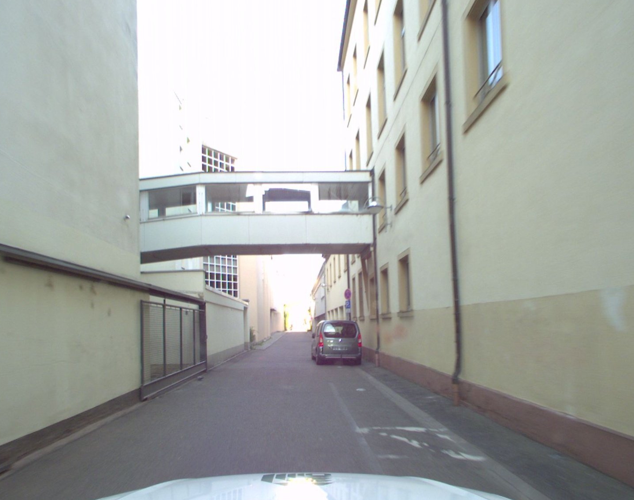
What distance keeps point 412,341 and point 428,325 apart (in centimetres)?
143

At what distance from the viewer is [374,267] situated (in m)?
15.9

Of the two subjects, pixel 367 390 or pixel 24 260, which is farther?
pixel 367 390

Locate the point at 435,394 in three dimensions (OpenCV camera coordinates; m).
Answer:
(2.50, 3.02, 8.89)

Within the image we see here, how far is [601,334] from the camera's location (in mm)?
4168

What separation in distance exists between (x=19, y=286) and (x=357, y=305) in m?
17.7

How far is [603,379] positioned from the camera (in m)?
4.08

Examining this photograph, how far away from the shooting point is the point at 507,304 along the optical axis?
19.8 ft

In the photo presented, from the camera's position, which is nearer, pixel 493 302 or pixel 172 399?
pixel 493 302

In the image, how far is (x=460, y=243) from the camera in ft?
25.6

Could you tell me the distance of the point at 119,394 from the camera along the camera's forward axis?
6939 mm

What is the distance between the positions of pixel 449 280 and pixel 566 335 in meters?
3.65

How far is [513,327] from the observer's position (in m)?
5.85

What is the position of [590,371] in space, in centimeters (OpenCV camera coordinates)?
(271, 120, 429)

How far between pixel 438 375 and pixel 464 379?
1388 mm

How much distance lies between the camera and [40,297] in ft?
16.4

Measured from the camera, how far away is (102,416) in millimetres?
6195

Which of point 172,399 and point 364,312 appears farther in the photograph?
point 364,312

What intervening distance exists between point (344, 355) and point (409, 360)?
205 inches

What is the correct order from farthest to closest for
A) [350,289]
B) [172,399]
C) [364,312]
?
1. [350,289]
2. [364,312]
3. [172,399]

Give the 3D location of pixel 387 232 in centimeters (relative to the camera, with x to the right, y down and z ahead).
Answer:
(222, -51, 1397)

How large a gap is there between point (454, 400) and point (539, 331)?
109 inches

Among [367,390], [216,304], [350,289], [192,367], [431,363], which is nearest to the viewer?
[431,363]
